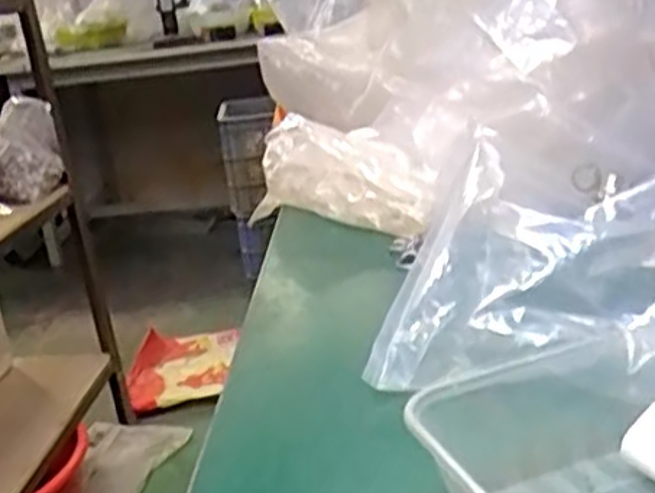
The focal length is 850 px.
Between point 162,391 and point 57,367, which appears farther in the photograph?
point 162,391

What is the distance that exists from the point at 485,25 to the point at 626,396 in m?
0.349

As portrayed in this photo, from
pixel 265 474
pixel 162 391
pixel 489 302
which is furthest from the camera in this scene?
pixel 162 391

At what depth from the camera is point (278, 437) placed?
44.5 cm

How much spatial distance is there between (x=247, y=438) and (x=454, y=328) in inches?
4.99

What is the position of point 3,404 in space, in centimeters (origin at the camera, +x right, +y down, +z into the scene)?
(-63.8, 31.1, 166.3)

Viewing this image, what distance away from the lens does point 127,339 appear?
254.5cm

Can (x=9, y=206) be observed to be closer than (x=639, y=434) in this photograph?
No

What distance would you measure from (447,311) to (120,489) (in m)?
1.374

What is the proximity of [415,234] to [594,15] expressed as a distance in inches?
9.62

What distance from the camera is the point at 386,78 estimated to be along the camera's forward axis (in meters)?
1.008

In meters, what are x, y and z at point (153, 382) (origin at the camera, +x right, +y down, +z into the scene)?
(-0.452, 0.354, 2.202)

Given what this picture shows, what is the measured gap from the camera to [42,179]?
1.656 m

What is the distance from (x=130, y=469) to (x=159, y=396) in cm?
29.8

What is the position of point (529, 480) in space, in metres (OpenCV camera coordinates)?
(0.090, 0.104, 0.374)

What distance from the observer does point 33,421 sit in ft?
5.157

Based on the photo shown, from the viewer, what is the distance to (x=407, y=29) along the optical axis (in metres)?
1.027

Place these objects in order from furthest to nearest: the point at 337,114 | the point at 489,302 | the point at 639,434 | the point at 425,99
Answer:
the point at 337,114 > the point at 425,99 > the point at 489,302 > the point at 639,434

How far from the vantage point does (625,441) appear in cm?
37.1

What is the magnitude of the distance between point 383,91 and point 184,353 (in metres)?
1.458

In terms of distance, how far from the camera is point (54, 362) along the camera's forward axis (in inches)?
75.10

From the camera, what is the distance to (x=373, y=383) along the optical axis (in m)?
0.470

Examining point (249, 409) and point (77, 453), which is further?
point (77, 453)
